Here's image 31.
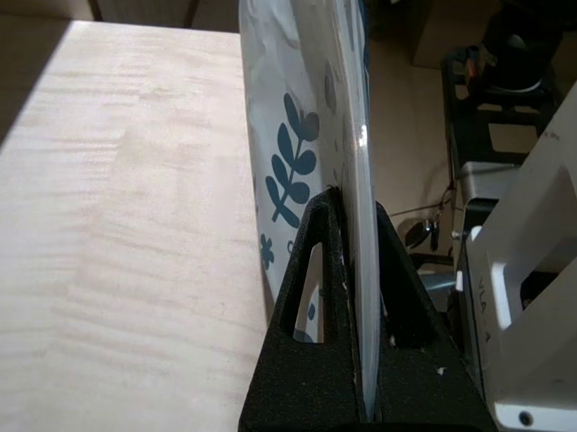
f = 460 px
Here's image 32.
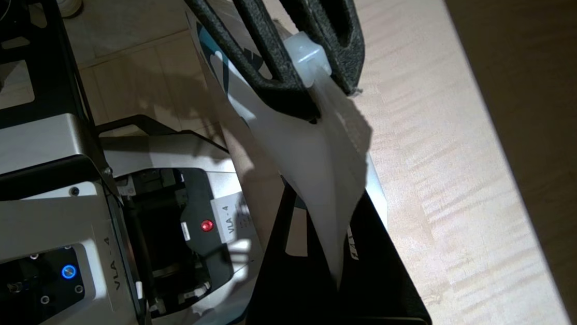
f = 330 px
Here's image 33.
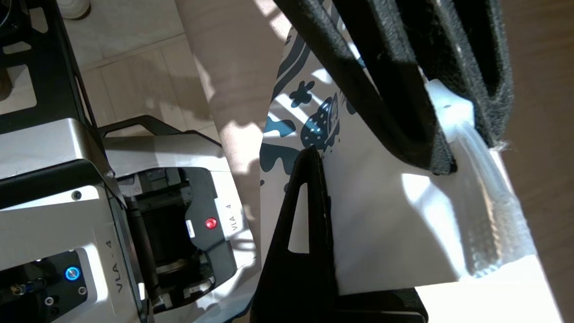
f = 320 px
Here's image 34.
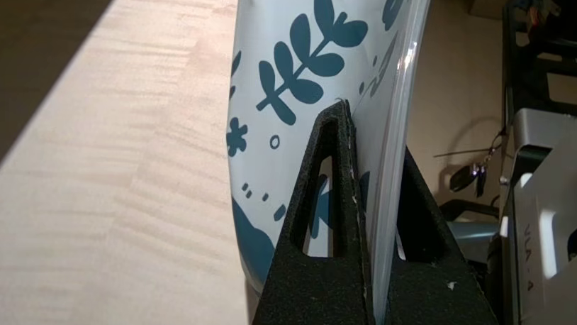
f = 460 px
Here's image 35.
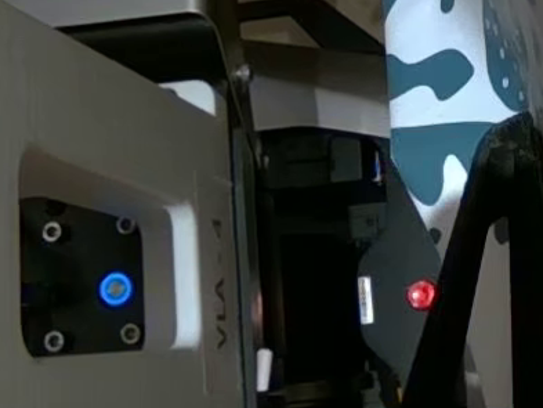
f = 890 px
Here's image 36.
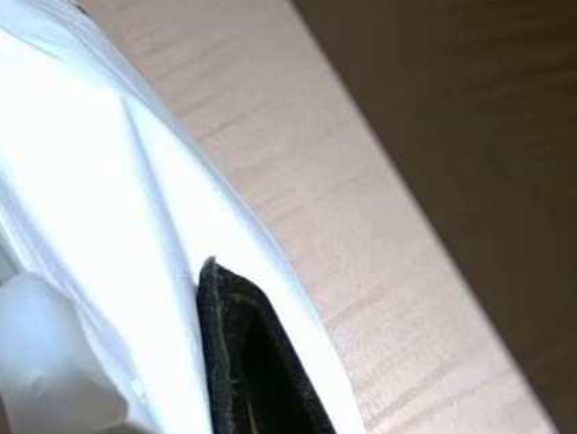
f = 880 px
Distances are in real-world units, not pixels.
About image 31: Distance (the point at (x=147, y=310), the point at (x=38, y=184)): 12.3 cm.
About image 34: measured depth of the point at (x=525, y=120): 49.1 cm.
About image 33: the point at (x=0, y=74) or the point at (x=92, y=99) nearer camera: The point at (x=0, y=74).
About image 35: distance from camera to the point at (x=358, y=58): 83.4 cm.
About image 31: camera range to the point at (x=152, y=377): 24.1 cm.
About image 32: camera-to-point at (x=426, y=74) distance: 27.4 cm.
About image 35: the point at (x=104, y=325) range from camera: 46.8 cm.
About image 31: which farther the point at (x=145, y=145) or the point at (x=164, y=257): The point at (x=145, y=145).
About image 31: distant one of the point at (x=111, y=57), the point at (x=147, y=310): The point at (x=111, y=57).
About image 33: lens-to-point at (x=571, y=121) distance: 25.9 cm.
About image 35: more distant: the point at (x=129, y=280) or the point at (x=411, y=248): The point at (x=411, y=248).
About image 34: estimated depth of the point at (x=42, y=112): 31.1 cm.
